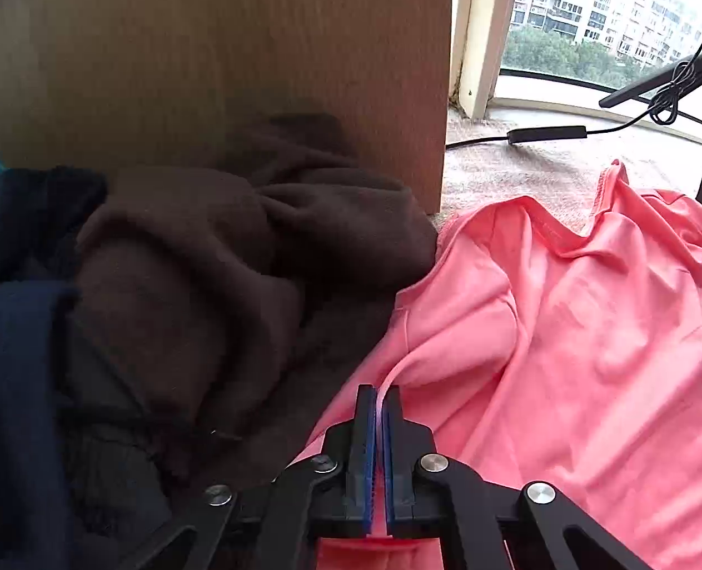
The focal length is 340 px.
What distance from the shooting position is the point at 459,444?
12.3cm

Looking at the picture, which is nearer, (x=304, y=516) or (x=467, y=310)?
(x=304, y=516)

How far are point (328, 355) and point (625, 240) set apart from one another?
0.645 ft

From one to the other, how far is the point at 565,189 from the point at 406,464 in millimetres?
247

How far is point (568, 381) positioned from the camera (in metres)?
0.133

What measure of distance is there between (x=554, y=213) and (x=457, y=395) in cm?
16.2

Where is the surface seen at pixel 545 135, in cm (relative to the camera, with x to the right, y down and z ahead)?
(15.6, -12.6, 22.7)

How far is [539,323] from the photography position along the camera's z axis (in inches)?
5.94

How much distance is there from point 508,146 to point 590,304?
0.532 ft

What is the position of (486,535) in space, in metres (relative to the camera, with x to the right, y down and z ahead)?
(0.024, 0.047, 0.047)

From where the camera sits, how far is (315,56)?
129mm

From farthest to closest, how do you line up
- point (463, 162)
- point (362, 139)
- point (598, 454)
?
point (463, 162) > point (362, 139) > point (598, 454)

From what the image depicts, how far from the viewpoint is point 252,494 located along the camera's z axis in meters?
0.068

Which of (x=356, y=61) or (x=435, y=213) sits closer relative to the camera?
(x=356, y=61)

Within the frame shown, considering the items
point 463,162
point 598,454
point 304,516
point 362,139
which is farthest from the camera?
point 463,162

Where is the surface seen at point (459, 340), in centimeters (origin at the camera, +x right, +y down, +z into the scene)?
(4.5, 2.3, 13.4)

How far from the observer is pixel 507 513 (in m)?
0.057

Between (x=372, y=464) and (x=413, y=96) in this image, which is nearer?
(x=372, y=464)

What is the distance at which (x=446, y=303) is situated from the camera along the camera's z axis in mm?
145

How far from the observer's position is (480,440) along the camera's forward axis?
122 millimetres

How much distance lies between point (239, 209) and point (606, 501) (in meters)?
0.200

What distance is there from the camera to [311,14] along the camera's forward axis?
0.365ft

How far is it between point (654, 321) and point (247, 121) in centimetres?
25.2
